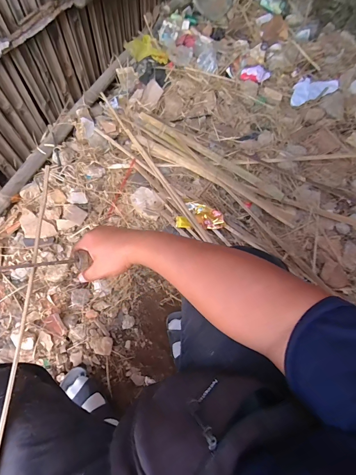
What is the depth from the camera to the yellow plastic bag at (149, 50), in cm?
115.8
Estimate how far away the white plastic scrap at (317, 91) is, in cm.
107.4
